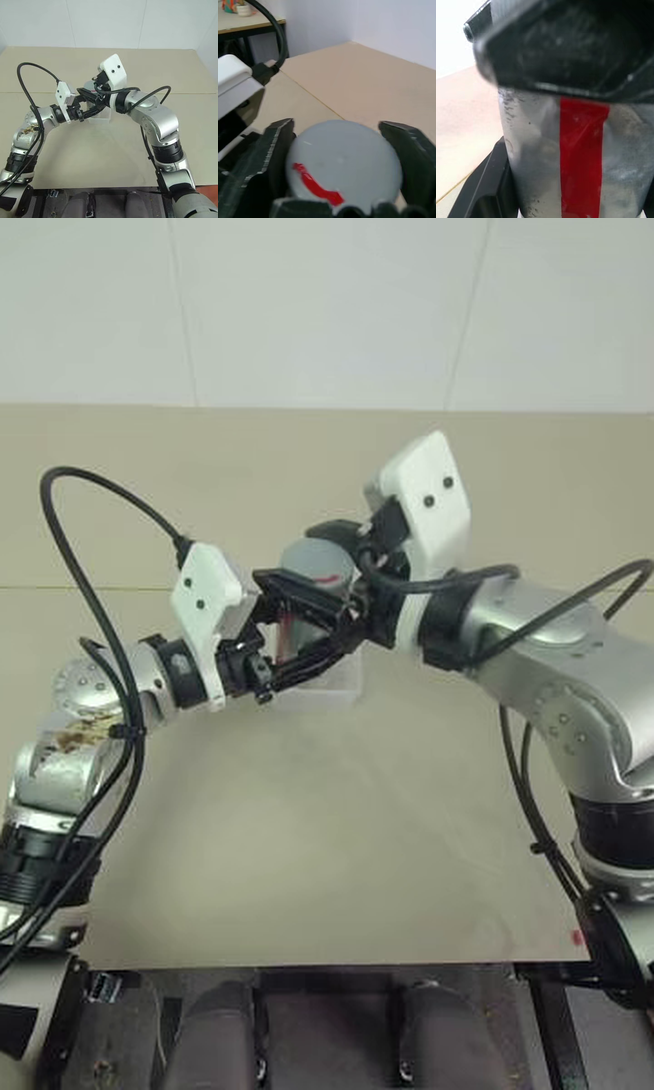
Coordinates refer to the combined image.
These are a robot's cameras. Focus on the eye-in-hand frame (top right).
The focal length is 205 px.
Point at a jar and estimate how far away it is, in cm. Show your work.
Pixel: (581, 171)
Opposite edges: (510, 165), (652, 177)
Span in the image = sqrt((652 - 510)^2 + (177 - 165)^2) = 143 px
Actual span ≈ 4.4 cm
Distance from the camera = focal length * actual span / span in the image = 205 * 4.4 / 143 = 6.3 cm
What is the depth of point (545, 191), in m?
0.062
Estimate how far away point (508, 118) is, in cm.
5.9
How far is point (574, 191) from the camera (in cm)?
6.1
